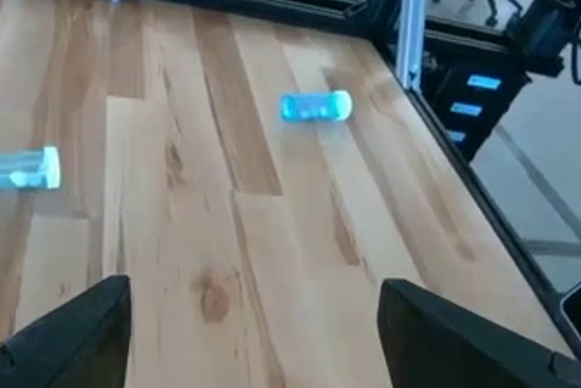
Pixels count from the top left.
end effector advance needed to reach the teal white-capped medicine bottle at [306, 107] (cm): 40.6
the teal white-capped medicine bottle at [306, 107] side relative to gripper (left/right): right
